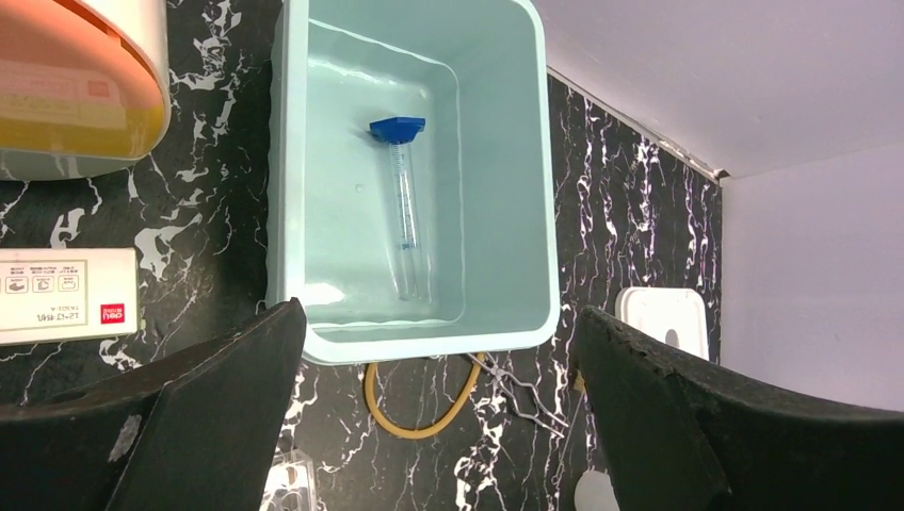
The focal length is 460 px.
Can you say whether moving the gripper left would take it away from the cream-and-orange drum? Reply YES or NO.

NO.

The small red label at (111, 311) is fixed. To meet it, should the cream-and-orange drum go farther from the camera or closer to the camera? Reply with one of those two words.

Farther.

Does the hand show up to the right of the small red label in the frame? Reply YES or NO.

YES.

Looking at this image, is the small white box at (67, 286) to the left of the gripper? Reply YES or NO.

YES.

